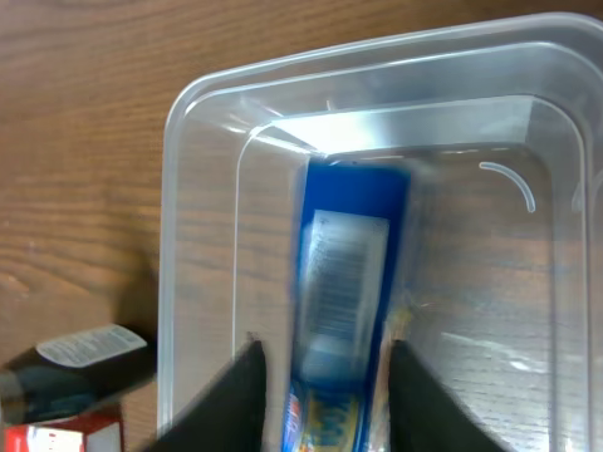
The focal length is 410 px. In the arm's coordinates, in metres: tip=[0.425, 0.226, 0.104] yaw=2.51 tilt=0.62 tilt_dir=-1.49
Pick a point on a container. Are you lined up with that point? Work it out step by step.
Container: at (494, 283)
Going straight down, the gripper lands at: (424, 305)
Error right in the picture ~ 0.031 m
Error up in the picture ~ 0.012 m
Picture right, in the arm's axes = (cos(yaw), sin(yaw)) = (cos(2.51), sin(2.51)) = (-0.807, 0.590)
Picture up, in the arm's axes = (-sin(yaw), cos(yaw)) = (-0.590, -0.807)
Move = error right * picture right + error up * picture up = 0.031 * (-0.807, 0.590) + 0.012 * (-0.590, -0.807) = (-0.032, 0.009) m
New position = tip + move = (0.425, 0.226) + (-0.032, 0.009) = (0.393, 0.235) m
Distance to move = sqrt((-0.032)**2 + 0.009**2) = 0.033 m
Lined up (within 0.02 m)? 0.033 >= 0.02, so no
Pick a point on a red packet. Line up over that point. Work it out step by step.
Red packet: at (88, 432)
Going straight down, the gripper lands at: (424, 305)
Error right in the picture ~ -0.203 m
Error up in the picture ~ -0.093 m
Picture right, in the arm's axes = (cos(yaw), sin(yaw)) = (cos(2.51), sin(2.51)) = (-0.807, 0.590)
Picture up, in the arm's axes = (-sin(yaw), cos(yaw)) = (-0.590, -0.807)
Move = error right * picture right + error up * picture up = -0.203 * (-0.807, 0.590) + (-0.093) * (-0.590, -0.807) = (0.219, -0.045) m
New position = tip + move = (0.425, 0.226) + (0.219, -0.045) = (0.644, 0.181) m
Distance to move = sqrt(0.219**2 + (-0.045)**2) = 0.224 m
Lined up before moving (within 0.02 m)? 0.224 >= 0.02, so no
